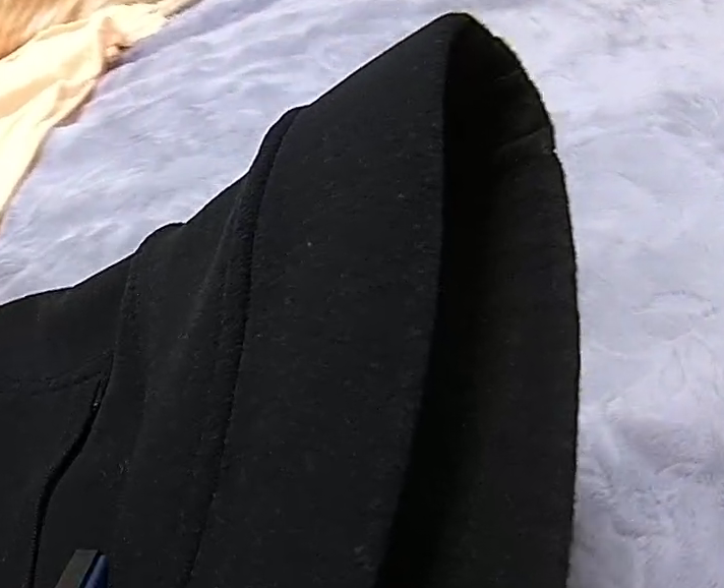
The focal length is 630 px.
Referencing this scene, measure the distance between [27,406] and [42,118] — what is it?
46.8 centimetres

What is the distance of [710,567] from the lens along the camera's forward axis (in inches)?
5.56

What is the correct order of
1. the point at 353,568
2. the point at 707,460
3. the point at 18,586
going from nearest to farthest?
the point at 353,568 → the point at 18,586 → the point at 707,460

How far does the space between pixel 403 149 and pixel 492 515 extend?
5.7 cm

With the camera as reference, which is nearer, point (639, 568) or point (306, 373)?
point (306, 373)

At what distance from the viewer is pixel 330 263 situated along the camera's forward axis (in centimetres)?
9.6

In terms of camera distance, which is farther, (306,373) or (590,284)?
(590,284)

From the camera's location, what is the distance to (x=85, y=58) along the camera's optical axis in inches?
24.06

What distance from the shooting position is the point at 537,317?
97 mm

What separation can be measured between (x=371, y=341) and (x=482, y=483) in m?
0.025

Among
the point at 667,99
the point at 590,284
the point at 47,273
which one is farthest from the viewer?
the point at 47,273

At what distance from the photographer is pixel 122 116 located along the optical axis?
1.559ft

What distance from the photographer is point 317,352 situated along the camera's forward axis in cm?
9.0

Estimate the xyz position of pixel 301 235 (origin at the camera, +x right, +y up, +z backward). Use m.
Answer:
(-0.010, 0.010, -0.102)

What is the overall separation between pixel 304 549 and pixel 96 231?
35.3 cm

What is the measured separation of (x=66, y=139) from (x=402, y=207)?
1.609 feet

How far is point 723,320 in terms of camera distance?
19.8 cm

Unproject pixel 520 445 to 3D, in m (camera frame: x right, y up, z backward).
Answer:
(0.023, -0.021, -0.086)

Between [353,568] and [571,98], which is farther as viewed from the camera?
[571,98]

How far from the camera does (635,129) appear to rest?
0.288m

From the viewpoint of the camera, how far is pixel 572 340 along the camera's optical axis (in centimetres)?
9.3

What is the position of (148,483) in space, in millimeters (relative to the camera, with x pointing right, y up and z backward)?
(-38, -34, -104)

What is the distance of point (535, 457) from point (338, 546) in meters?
0.031
